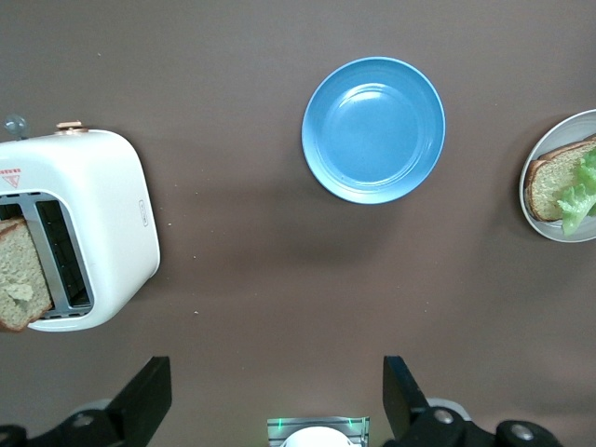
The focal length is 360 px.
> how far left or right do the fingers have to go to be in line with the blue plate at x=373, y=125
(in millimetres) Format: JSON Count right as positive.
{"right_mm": 113}
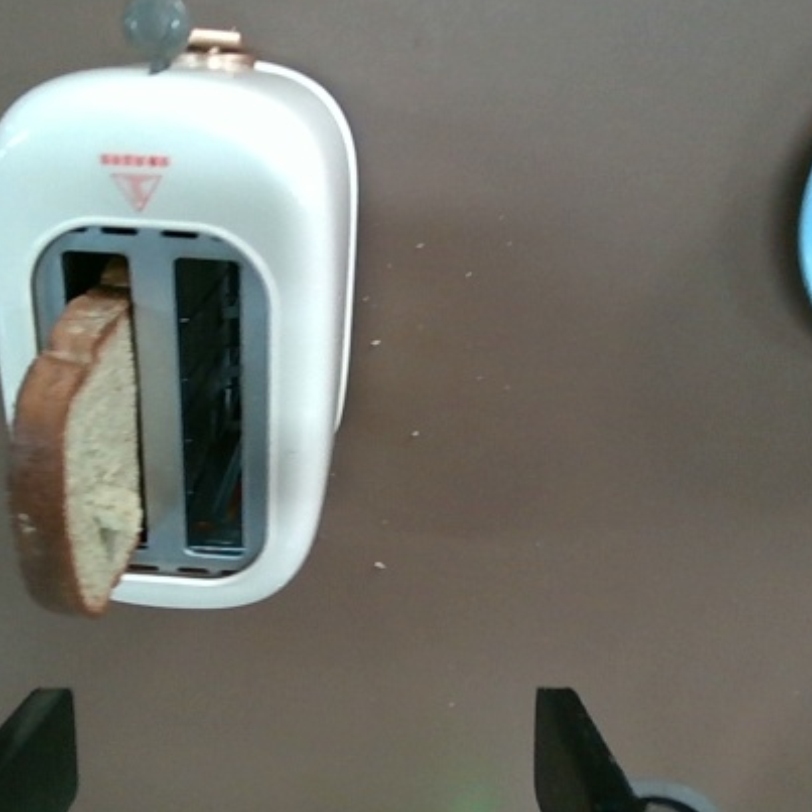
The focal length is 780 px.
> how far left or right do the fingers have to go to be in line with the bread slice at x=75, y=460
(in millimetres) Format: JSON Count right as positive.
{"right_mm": -82}
